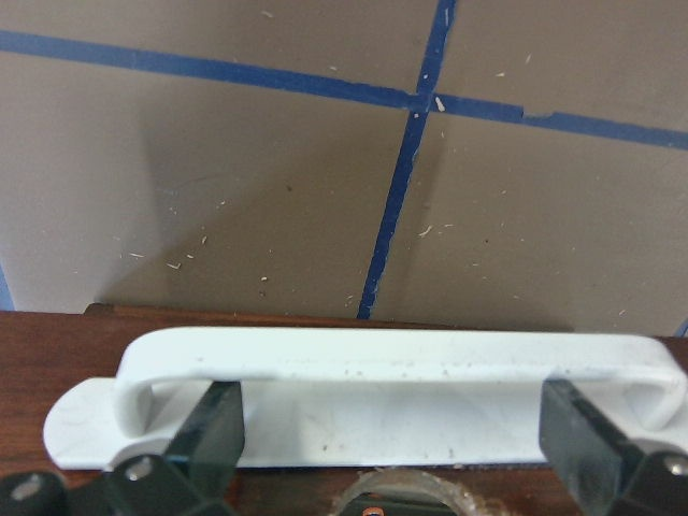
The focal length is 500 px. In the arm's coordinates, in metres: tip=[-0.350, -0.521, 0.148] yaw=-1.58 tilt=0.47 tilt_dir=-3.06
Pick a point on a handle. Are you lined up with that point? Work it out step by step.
Handle: pixel (398, 360)
Spot straight below the gripper: (365, 161)
Error right in the image ≈ 0.002 m
Error up in the image ≈ 0.022 m (as if seen from straight overhead; perspective puts the point's pixel below the landing spot)
Image right, in the arm's axes = (cos(yaw), sin(yaw)) = (cos(-1.58), sin(-1.58)) = (-0.009, -1.000)
Image up, in the arm's axes = (-sin(yaw), cos(yaw)) = (1.000, -0.009)
Move = error right × image right + error up × image up = 0.002 × (-0.009, -1.000) + 0.022 × (1.000, -0.009) = (0.022, -0.002) m
Target = tip + move = (-0.350, -0.521) + (0.022, -0.002) = (-0.328, -0.523) m
Length of the move = √(0.022² + (-0.002)²) = 0.022 m
Lined up (within 0.02 m)? 0.022 ≥ 0.02, so no
